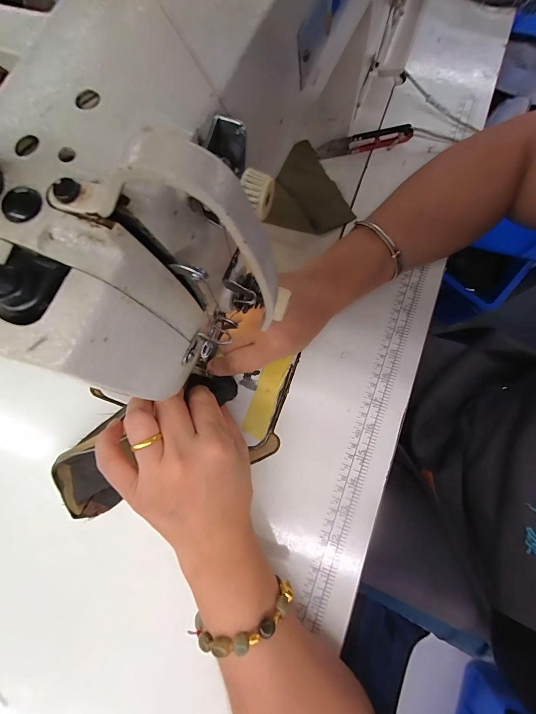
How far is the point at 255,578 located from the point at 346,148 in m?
0.418

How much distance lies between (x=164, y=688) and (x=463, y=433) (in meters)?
0.437

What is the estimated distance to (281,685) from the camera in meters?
0.201

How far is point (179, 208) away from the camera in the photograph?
0.348 ft

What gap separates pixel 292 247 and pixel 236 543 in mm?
281

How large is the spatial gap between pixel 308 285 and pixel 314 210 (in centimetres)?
11.7

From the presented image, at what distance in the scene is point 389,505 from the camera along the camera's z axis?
370 mm

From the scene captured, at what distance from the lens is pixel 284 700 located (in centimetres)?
19.7

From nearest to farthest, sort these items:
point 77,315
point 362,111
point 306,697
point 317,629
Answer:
point 77,315 → point 306,697 → point 317,629 → point 362,111

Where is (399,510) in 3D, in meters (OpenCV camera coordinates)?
(0.157, 0.183, 0.367)

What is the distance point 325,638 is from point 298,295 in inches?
11.11

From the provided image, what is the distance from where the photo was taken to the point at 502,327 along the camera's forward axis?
937 millimetres

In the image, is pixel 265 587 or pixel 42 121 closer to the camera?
pixel 42 121

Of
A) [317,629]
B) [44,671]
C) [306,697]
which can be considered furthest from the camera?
[44,671]

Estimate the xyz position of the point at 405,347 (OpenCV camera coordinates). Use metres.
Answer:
(0.136, -0.009, 0.305)

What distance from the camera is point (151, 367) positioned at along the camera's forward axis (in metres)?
0.119

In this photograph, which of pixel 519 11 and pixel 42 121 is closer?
pixel 42 121

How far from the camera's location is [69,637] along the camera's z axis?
31.6 centimetres

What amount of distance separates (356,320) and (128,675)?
0.429 m

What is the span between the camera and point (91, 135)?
0.094 metres

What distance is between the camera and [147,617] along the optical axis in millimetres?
358

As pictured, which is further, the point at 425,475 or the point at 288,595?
the point at 425,475

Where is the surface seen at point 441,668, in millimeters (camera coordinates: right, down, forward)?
(320, 575, 569)
